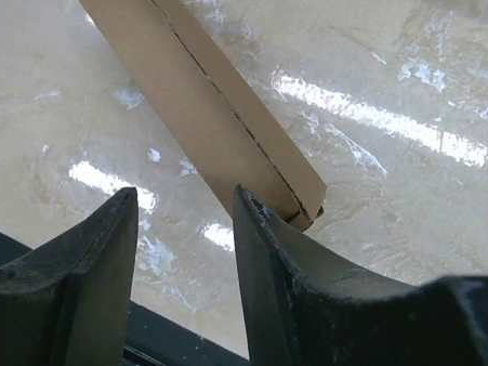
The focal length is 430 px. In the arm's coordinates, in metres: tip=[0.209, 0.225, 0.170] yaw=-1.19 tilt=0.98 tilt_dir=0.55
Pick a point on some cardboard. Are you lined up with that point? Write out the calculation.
Cardboard: at (233, 139)
Spot straight below the gripper: (239, 188)
Error right in the image ≈ 0.015 m
Error up in the image ≈ 0.022 m
Image right, in the arm's axes = (cos(yaw), sin(yaw)) = (cos(-1.19), sin(-1.19)) = (0.372, -0.928)
Image up, in the arm's axes = (-sin(yaw), cos(yaw)) = (0.928, 0.372)
Move = error right × image right + error up × image up = 0.015 × (0.372, -0.928) + 0.022 × (0.928, 0.372) = (0.026, -0.006) m
New position = tip + move = (0.209, 0.225) + (0.026, -0.006) = (0.235, 0.219) m
Distance to move = √(0.026² + (-0.006)²) = 0.027 m
Lined up (within 0.02 m)? 0.027 ≥ 0.02, so no
